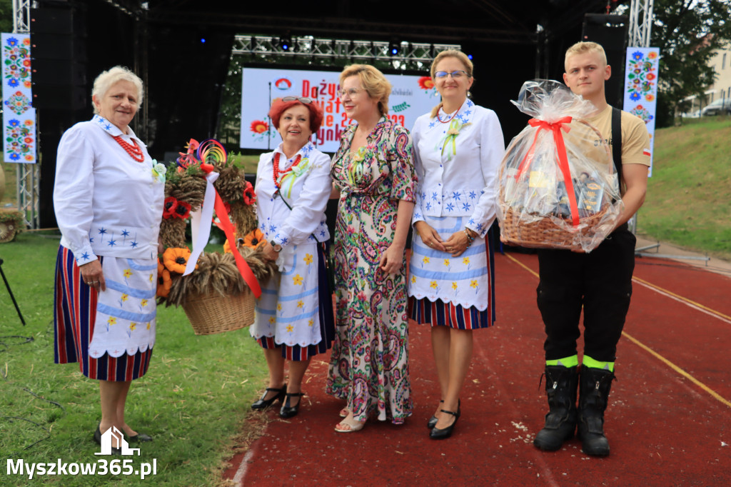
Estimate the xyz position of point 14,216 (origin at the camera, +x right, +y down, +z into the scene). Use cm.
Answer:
(-504, -40, 830)

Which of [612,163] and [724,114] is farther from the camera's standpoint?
[724,114]

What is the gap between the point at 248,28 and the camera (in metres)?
9.42

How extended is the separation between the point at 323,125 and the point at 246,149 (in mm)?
1580

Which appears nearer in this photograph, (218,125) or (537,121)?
(537,121)

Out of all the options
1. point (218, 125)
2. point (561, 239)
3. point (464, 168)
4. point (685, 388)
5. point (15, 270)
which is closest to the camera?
point (561, 239)

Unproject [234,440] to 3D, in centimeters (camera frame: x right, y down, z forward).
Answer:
(-63, 95, 278)

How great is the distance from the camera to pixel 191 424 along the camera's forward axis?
2.94m

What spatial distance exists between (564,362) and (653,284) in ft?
16.3

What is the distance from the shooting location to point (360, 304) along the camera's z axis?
283 centimetres

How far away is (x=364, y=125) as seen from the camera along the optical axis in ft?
9.36

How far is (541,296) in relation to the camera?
8.89ft

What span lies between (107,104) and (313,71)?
7441mm

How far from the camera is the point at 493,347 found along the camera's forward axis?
439 cm

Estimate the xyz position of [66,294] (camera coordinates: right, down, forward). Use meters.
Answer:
(-1.26, 0.22, 2.44)

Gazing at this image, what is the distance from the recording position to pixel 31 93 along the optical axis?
324 inches

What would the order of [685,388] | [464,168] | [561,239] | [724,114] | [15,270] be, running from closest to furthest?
1. [561,239]
2. [464,168]
3. [685,388]
4. [15,270]
5. [724,114]

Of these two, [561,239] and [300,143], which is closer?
[561,239]

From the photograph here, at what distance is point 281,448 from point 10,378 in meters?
1.93

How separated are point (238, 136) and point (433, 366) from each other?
7.48 metres

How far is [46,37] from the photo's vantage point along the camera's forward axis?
7.77 m

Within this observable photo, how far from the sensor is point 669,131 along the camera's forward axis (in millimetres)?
22094

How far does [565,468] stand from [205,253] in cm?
187
